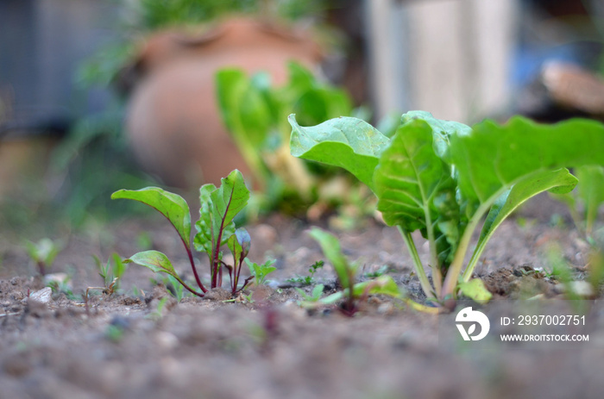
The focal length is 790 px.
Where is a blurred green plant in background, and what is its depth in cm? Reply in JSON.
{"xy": [273, 134], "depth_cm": 100.3}
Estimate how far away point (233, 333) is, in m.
0.449
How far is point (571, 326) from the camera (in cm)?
45.2
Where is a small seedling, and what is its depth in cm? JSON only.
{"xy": [206, 228], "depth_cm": 58.3}
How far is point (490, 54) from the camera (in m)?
1.407
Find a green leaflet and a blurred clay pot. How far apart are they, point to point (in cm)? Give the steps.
Green leaflet: pixel (418, 189), depth ~ 51.9 cm
Blurred clay pot: pixel (191, 95), depth ~ 121.2 cm
Offset in the image plane ~ 29.1 cm
Depth offset = 121.2 - 51.9 = 69.3 cm
Straight-line distance = sqrt(offset in the image plane**2 + depth offset**2) = sqrt(29.1**2 + 69.3**2) = 75.2 cm
